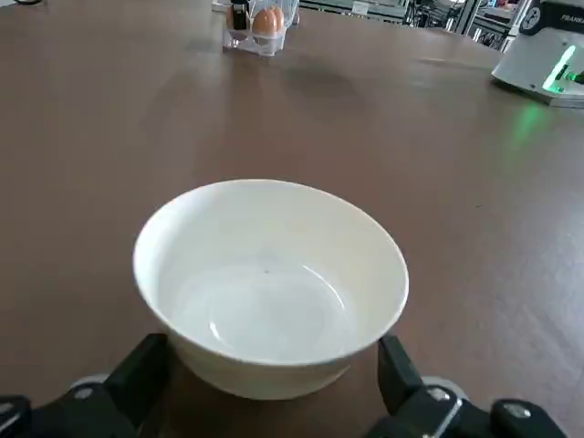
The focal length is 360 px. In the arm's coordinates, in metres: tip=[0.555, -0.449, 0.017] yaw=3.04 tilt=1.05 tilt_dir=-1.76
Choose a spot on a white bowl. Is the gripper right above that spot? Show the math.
White bowl: at (270, 274)
Where the gripper would land: (271, 356)
Gap right in the picture ~ -0.004 m
Gap up in the picture ~ 0.047 m
Picture right, in the arm's axes = (cos(yaw), sin(yaw)) = (cos(3.04), sin(3.04)) = (-0.995, 0.101)
Picture up, in the arm's axes = (-sin(yaw), cos(yaw)) = (-0.101, -0.995)
Move = gap right * picture right + gap up * picture up = -0.004 * (-0.995, 0.101) + 0.047 * (-0.101, -0.995) = (-0.001, -0.047) m
New position = tip + move = (0.555, -0.449) + (-0.001, -0.047) = (0.554, -0.496) m
Length of the move = sqrt((-0.001)**2 + (-0.047)**2) = 0.047 m
Lined up (within 0.02 m)? 0.047 >= 0.02, so no
